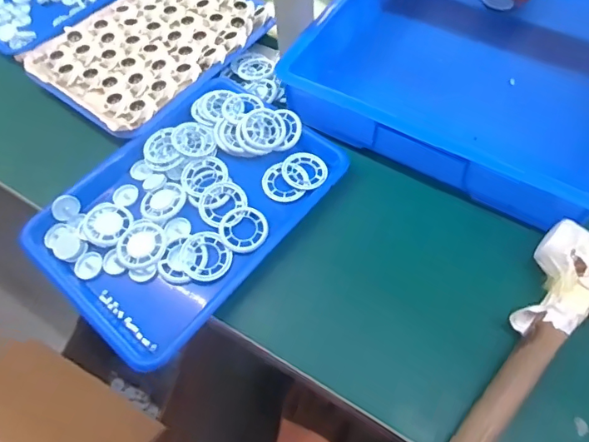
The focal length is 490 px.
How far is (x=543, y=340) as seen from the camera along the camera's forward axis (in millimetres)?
477

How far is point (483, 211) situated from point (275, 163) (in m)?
0.264

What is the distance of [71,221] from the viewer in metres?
0.618

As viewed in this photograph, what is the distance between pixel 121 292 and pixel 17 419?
0.470 metres

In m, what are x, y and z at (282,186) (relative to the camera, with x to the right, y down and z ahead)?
(-0.014, -0.047, 0.620)

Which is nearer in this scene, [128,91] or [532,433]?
[532,433]

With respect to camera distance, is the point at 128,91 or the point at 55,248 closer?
the point at 55,248

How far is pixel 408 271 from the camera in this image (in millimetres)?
583

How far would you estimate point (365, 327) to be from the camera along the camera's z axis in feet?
1.891

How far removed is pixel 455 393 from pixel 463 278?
0.390 feet

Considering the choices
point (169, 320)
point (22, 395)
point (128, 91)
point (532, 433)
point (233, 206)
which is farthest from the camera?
point (22, 395)

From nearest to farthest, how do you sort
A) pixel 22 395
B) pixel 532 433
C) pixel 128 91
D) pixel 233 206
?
pixel 532 433 → pixel 233 206 → pixel 128 91 → pixel 22 395

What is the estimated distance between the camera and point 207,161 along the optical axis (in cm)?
63.4

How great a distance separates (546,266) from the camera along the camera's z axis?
513 millimetres

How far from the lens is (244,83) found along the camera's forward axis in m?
0.715

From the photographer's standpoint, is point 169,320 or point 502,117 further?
point 502,117

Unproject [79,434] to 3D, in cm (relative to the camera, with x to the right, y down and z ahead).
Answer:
(-35.3, 34.1, 88.6)

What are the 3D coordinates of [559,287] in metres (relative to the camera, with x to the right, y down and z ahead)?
(0.266, 0.064, 0.496)

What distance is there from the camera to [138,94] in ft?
2.231

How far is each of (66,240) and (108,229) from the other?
5.1 cm

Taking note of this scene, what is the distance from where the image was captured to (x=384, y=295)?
583 mm

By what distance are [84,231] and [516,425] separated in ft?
1.676

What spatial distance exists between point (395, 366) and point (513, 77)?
0.437m
